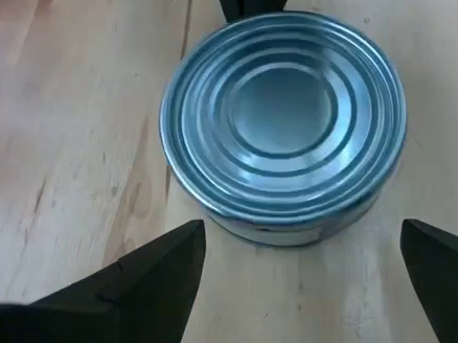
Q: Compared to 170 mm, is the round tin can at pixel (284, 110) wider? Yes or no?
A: No
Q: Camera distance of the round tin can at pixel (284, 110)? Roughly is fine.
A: About 11 cm
